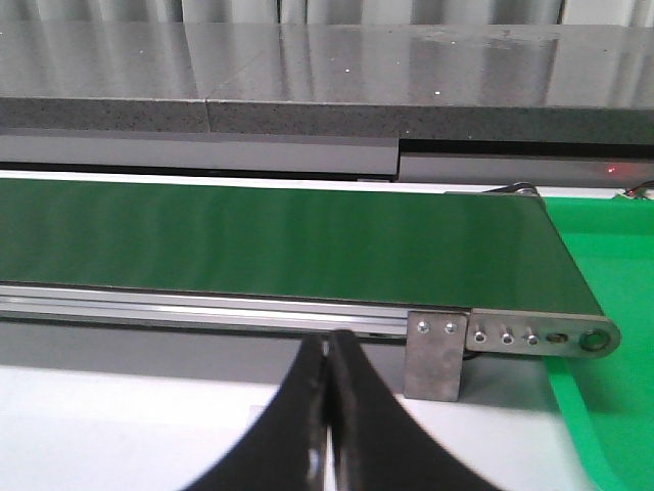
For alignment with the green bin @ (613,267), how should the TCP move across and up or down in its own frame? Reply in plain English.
The in-plane displacement from the gripper axis to the green bin @ (613,267) amounts to 248 mm to the right and 108 mm down.

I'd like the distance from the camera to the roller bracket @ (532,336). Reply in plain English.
279 mm.

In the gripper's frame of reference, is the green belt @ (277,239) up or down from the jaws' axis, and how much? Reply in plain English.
The gripper's vertical error to the green belt @ (277,239), expressed in its own frame, is 57 mm down.

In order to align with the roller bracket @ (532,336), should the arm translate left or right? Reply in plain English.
Right, that's it.

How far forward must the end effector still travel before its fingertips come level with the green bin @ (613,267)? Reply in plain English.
296 mm more.

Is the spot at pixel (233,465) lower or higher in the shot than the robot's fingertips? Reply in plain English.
The spot at pixel (233,465) is lower in the shot.

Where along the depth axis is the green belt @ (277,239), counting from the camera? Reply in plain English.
356 mm, roughly.

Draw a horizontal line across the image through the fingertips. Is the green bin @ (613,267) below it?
No.

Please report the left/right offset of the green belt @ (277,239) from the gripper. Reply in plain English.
Should be 35 mm to the left.

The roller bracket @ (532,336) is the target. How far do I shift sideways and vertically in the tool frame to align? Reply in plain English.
Go 113 mm to the right and 80 mm down.

